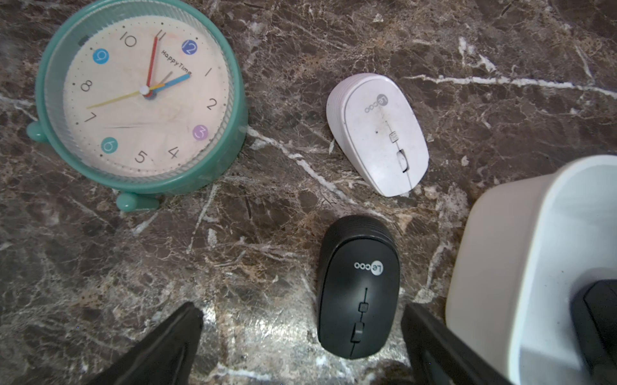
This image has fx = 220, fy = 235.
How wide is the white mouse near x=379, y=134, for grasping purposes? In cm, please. Around 5.9 centimetres
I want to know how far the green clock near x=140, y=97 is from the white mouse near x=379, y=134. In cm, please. Around 16.7 centimetres
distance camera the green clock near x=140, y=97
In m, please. Around 0.145 metres
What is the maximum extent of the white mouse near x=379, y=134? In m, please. Around 0.097 metres
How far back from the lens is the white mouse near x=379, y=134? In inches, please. Around 6.2 inches
